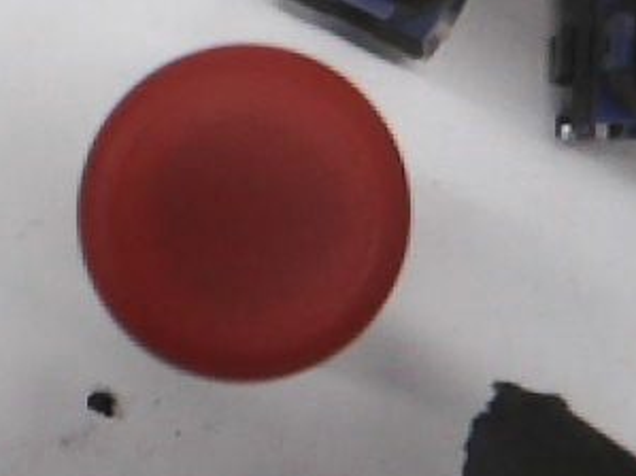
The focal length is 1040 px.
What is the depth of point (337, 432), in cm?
19.5
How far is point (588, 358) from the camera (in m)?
0.194
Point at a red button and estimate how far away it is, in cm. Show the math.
Position in the image: (245, 207)
Opposite edges: (170, 360), (318, 64)
Apparent span = √((318 − 170)² + (360 − 64)²) = 331 px
Physical span ≈ 3.8 cm
Distance from the camera = focal length × physical span ÷ apparent span = 1040 × 3.8 ÷ 331 = 11.9 cm
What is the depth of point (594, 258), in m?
0.194
